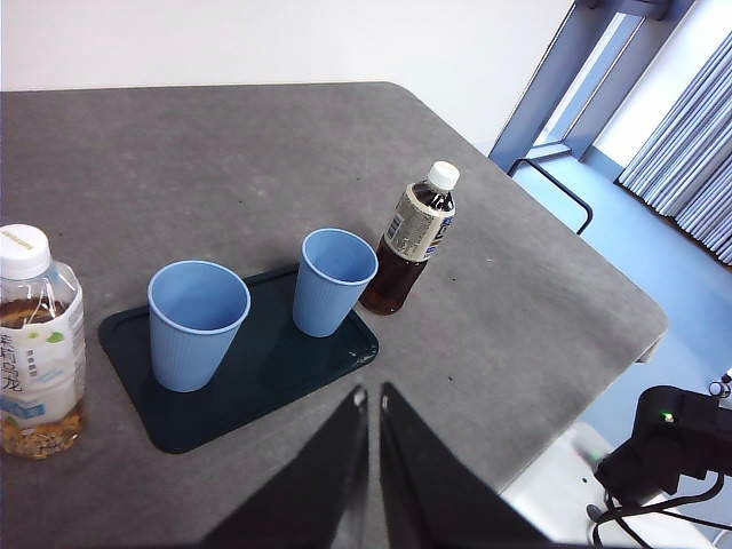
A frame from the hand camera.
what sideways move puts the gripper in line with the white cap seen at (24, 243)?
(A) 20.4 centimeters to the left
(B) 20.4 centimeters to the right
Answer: (A) 20.4 centimeters to the left
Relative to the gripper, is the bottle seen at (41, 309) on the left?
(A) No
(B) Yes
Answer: (B) Yes
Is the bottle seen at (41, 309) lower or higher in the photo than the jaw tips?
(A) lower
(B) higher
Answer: (B) higher
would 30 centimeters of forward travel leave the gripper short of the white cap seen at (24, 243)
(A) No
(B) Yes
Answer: (A) No
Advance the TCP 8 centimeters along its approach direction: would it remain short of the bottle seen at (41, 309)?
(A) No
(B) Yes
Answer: (B) Yes
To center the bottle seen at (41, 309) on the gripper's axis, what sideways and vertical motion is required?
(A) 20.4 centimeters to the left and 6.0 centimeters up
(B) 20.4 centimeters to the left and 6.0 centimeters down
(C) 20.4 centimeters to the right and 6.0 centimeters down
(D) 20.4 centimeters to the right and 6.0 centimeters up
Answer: (B) 20.4 centimeters to the left and 6.0 centimeters down
